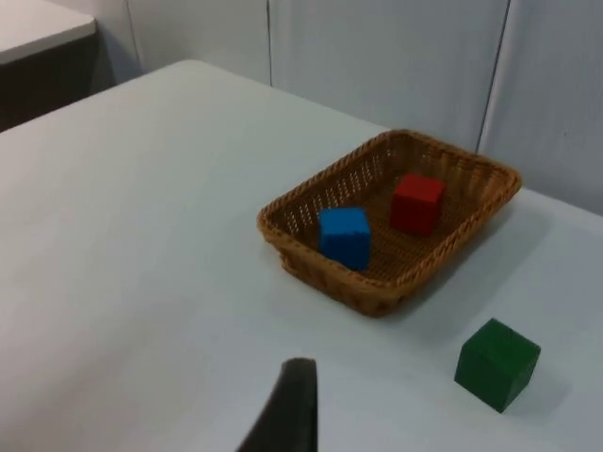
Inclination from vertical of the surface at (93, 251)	90°
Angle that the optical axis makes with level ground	37°
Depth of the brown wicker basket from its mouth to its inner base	5.6 centimetres
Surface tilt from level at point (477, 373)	89°
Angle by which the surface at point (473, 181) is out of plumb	18°
